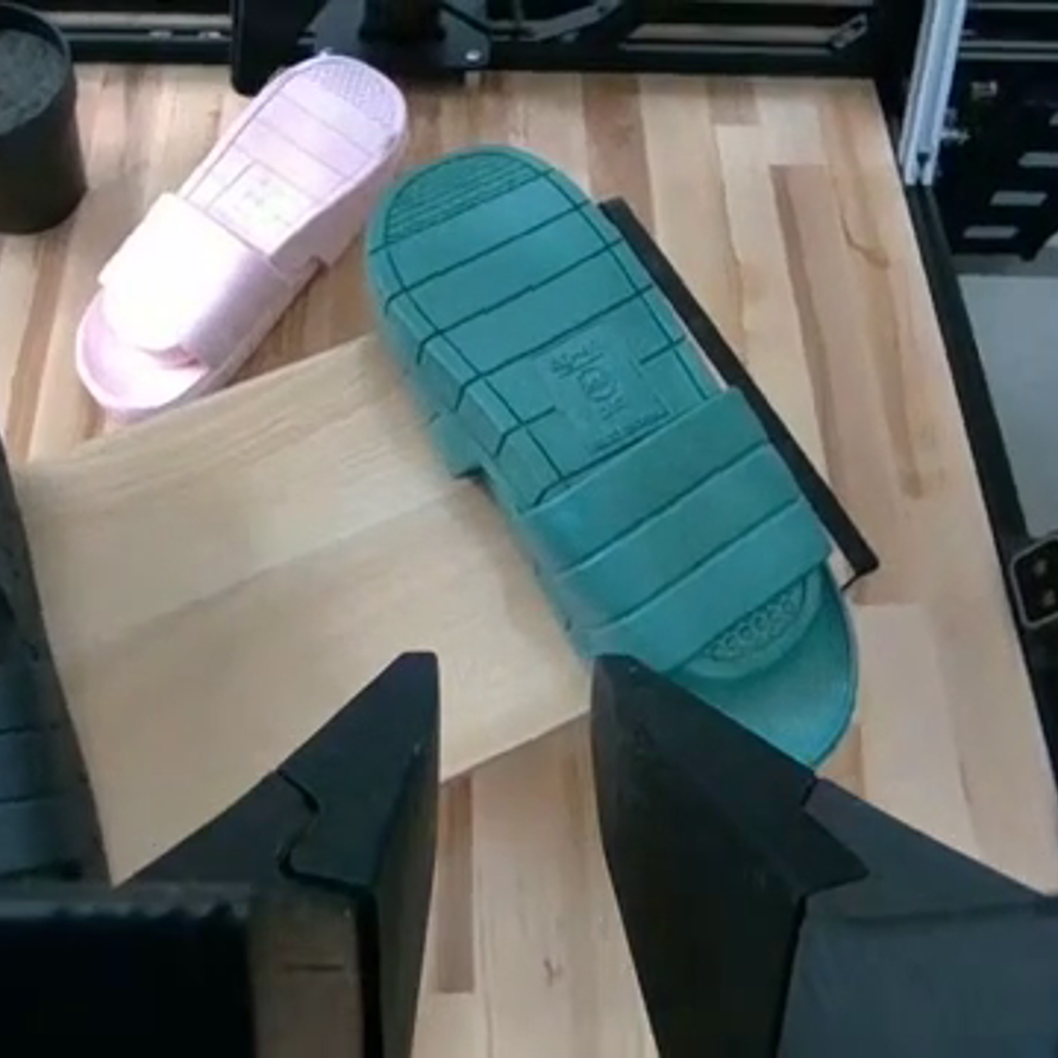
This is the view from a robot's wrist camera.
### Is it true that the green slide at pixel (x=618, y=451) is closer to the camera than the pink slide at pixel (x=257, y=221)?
yes

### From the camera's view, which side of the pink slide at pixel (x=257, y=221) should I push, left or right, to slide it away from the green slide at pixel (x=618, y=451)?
right

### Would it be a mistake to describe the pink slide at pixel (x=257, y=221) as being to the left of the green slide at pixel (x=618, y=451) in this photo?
no

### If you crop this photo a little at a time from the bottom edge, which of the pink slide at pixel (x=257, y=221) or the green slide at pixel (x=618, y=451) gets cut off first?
the green slide

